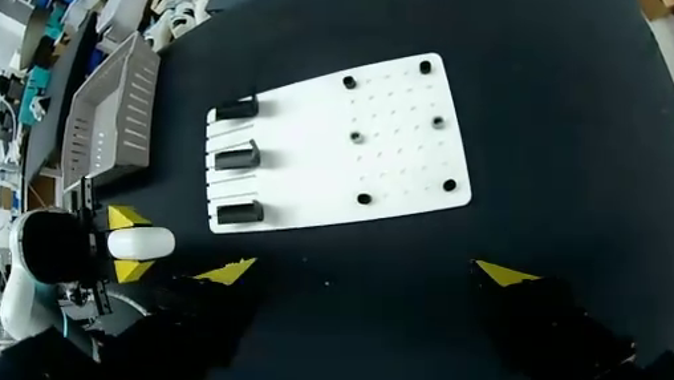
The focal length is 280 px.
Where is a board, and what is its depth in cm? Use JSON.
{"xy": [336, 148], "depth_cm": 28.1}
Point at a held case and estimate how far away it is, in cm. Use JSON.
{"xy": [142, 243], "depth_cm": 13.6}
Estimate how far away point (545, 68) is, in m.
0.255
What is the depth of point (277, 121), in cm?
30.1
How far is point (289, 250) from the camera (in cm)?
28.4
